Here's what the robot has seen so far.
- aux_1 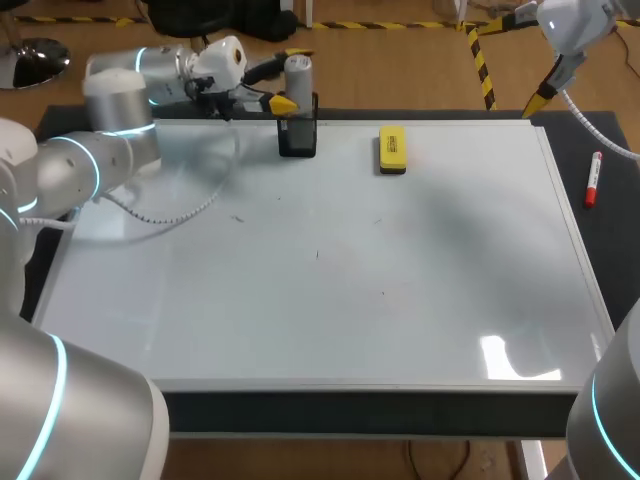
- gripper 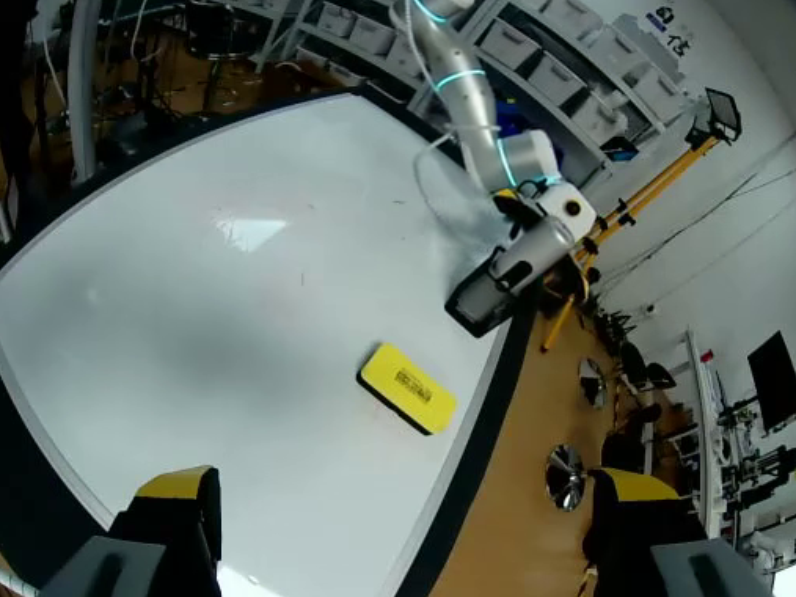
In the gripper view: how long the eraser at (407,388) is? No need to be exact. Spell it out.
twelve centimetres
